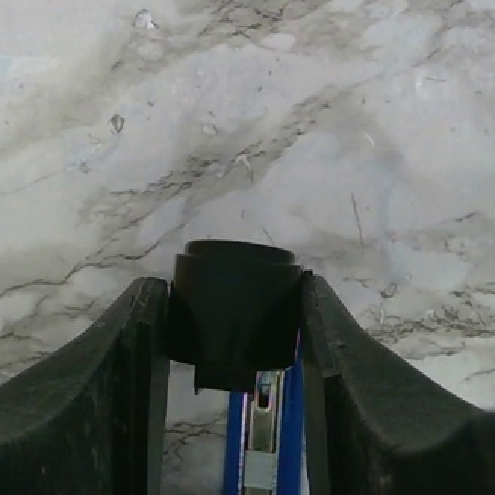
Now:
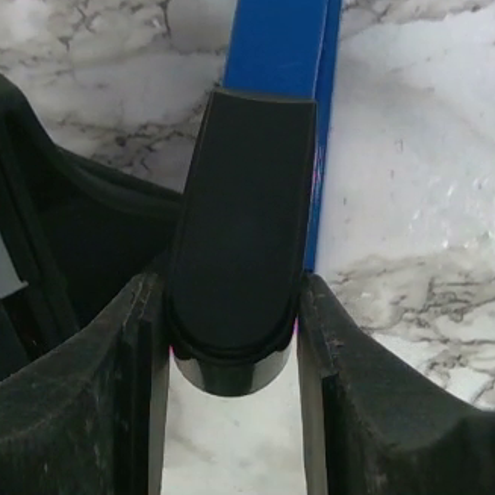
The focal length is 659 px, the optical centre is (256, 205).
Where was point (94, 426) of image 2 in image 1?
on the gripper
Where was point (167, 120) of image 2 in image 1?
[197, 420]
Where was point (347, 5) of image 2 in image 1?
hidden
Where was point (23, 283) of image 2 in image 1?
out of view
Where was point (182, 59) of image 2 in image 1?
hidden
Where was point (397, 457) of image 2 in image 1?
on the gripper
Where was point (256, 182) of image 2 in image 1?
out of view
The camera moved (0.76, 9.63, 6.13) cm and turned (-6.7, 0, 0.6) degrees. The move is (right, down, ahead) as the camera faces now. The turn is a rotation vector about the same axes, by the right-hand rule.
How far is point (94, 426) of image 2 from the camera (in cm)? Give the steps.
Same point in image 1: it moves with the camera, so can't triangulate
Depth by eye ~ 8.5 cm
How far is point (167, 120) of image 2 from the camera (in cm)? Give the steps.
Same point in image 1: (197, 420)
Lens distortion: small
Corrected for the turn = (197, 420) rotated by (6.7, 0, -0.6) degrees = (201, 338)
Parallax in y = 338 - 120 = 218 px
Pixels from centre = 338 - 205 = 133 px
Depth = (focal length * move down - pixels from centre * move ahead) / parallax = (659 * 9.63 - 133 * 6.13) / 218 = (6346.17 - 815.29) / 218 = 5530.88 / 218 = 25.4 cm
